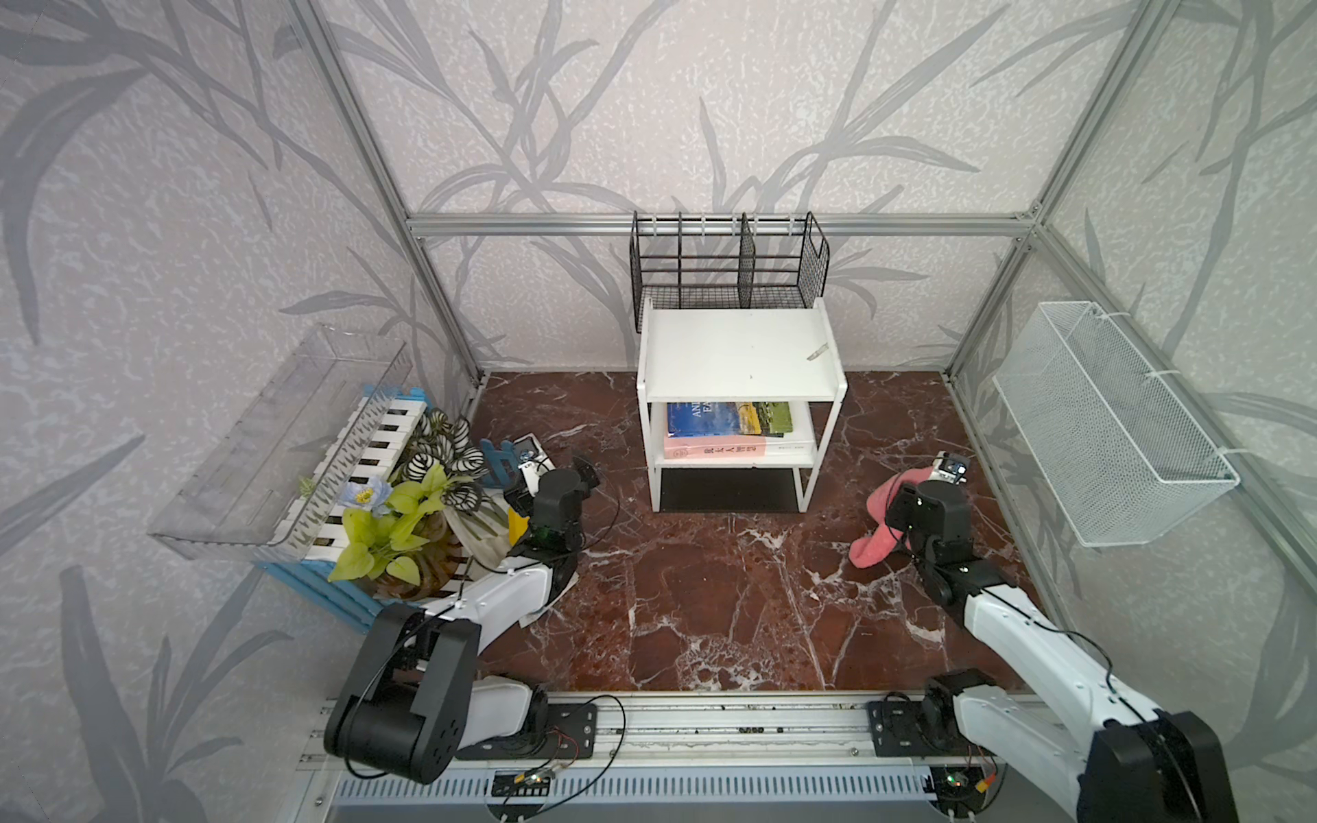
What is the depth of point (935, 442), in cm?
110.3
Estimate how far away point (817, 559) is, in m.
0.928
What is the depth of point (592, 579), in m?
0.907
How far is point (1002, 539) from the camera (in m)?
0.956
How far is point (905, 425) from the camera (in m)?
1.137
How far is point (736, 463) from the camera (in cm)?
85.7
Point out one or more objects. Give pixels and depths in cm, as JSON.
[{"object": "black wire organizer basket", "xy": [767, 256], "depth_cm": 105.3}]
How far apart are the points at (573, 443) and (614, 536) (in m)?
0.249
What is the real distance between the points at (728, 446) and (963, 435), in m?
0.604
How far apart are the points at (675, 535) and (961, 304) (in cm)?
81.8
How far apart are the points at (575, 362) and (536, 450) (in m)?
0.536
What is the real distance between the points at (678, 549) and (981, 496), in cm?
62.0
